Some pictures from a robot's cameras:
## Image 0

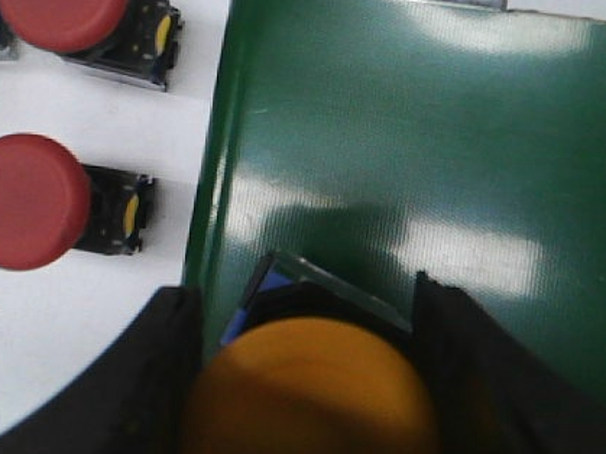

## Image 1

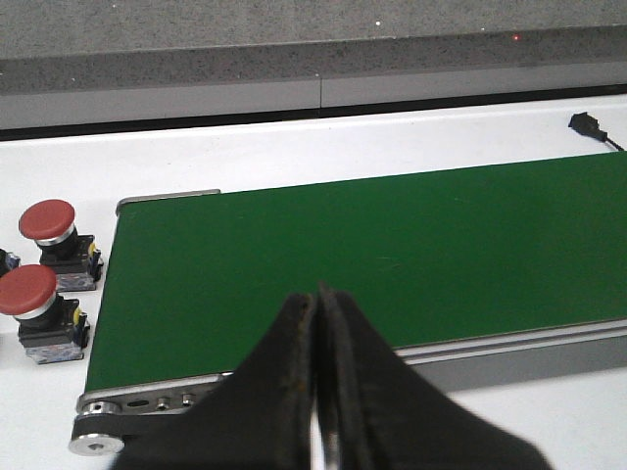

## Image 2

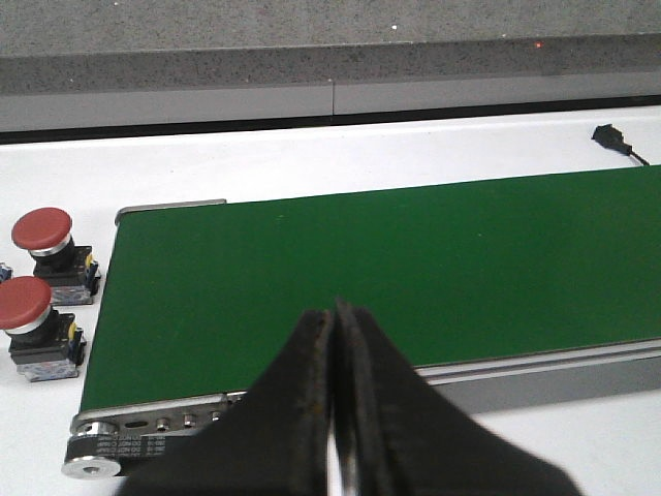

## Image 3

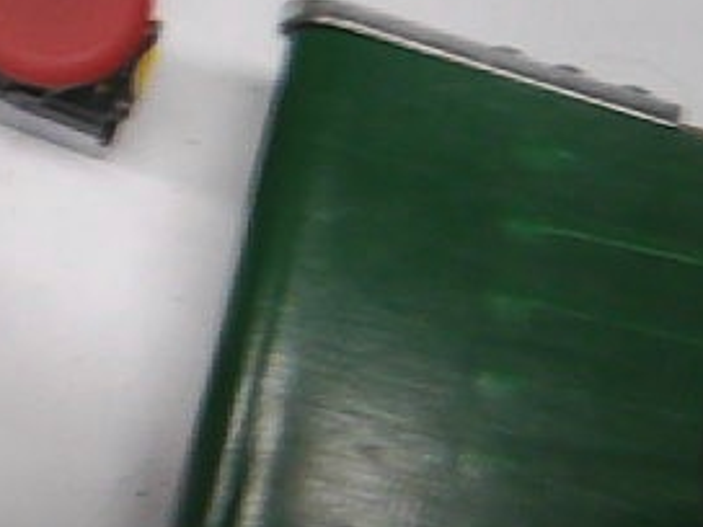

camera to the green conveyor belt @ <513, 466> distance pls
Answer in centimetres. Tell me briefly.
Estimated at 24.5 cm.
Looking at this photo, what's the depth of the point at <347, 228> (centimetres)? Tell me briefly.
Looks like 24.3 cm.
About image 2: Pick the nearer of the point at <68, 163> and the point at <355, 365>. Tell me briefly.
The nearer one is the point at <355, 365>.
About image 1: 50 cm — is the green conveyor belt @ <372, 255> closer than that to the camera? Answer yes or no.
Yes.
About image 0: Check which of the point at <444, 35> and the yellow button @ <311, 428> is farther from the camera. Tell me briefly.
The point at <444, 35> lies farther out.
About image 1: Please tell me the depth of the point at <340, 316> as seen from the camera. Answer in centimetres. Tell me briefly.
The camera is 9.5 cm from the point at <340, 316>.
